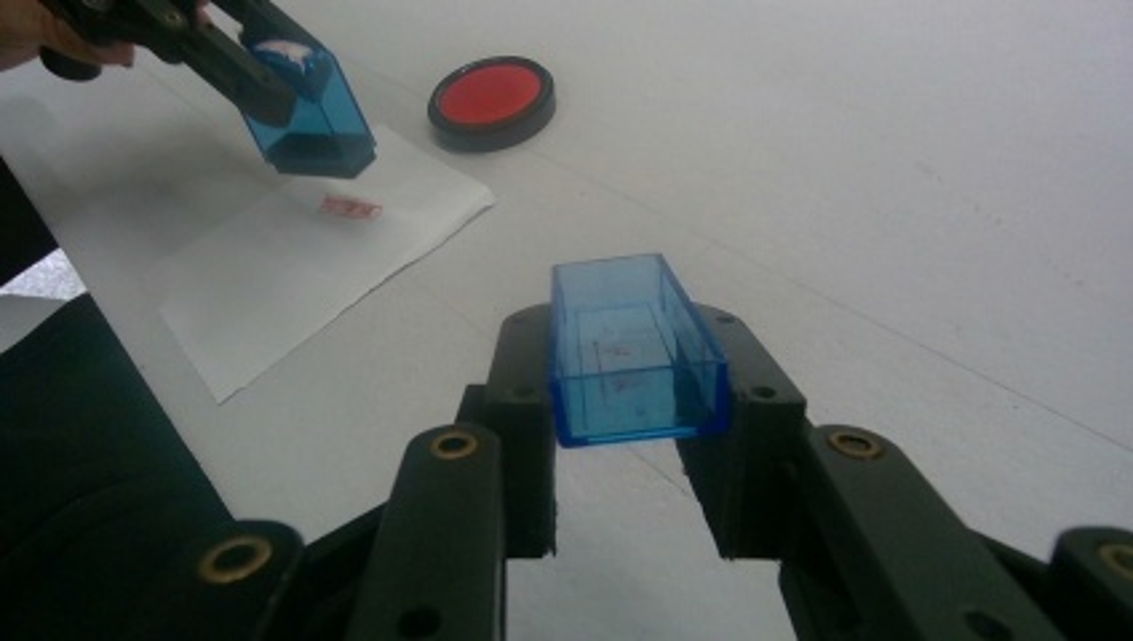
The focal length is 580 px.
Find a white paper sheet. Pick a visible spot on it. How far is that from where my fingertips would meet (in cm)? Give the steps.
Where the fingertips would meet: pixel (611, 353), depth: about 11.2 cm
White paper sheet: pixel (252, 287), depth: about 26.8 cm
Ahead = object depth - fingertip depth = 26.8 - 11.2 = 15.6 cm
Right of the fingertips: about -15.4 cm
Down from the fingertips: about -2.2 cm
Straight-line distance = sqrt(ahead^2 + right^2 + down^2) = sqrt(15.6^2 + (-15.4)^2 + (-2.2)^2) = 22.0 cm
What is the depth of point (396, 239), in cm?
27.1
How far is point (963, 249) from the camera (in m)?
0.218
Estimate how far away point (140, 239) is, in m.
0.303
